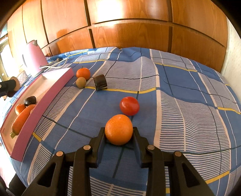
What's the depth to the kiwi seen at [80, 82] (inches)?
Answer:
Roughly 7.8 inches.
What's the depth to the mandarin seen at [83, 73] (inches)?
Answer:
Roughly 8.3 inches.
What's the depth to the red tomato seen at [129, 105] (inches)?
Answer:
Roughly 5.1 inches.
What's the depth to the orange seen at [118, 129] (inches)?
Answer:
Roughly 3.8 inches.
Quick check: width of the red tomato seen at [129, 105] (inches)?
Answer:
Around 1.1 inches, I'd say.
